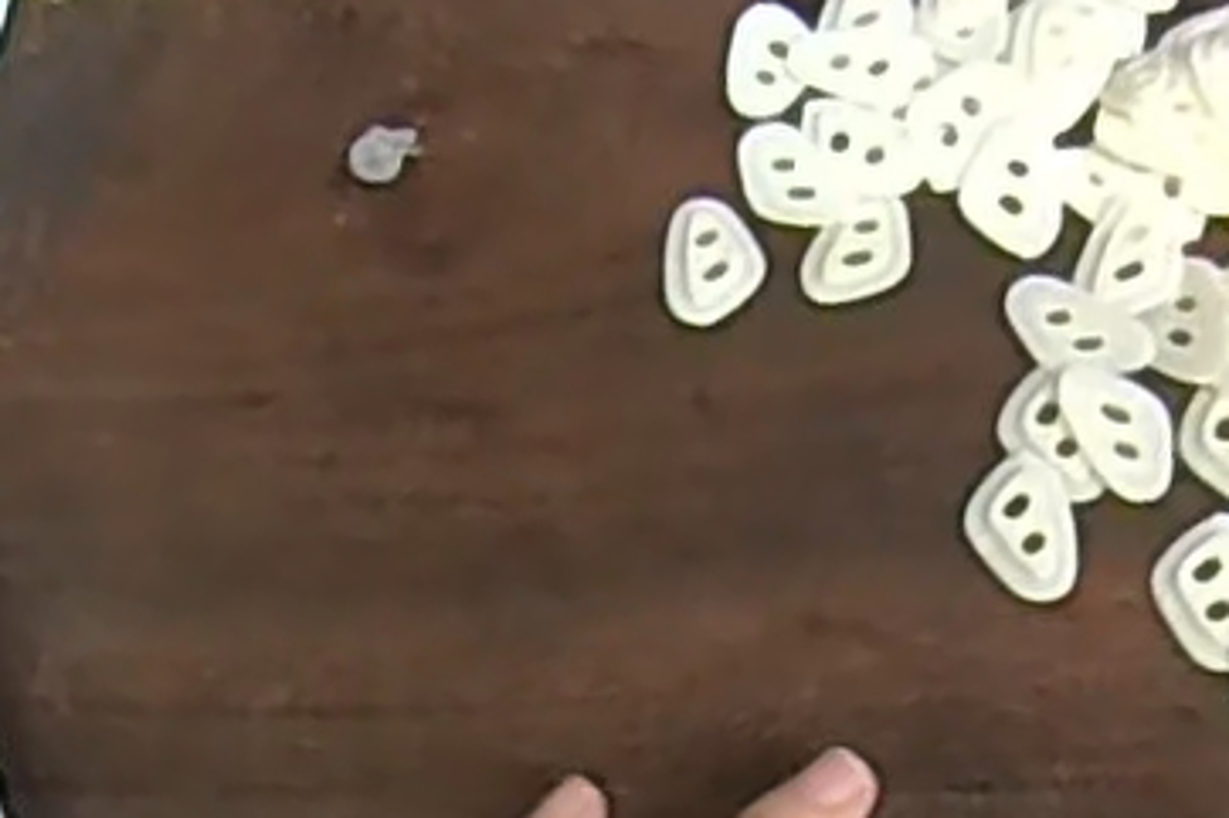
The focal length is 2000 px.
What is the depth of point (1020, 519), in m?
0.322
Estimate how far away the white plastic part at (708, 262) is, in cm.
34.9
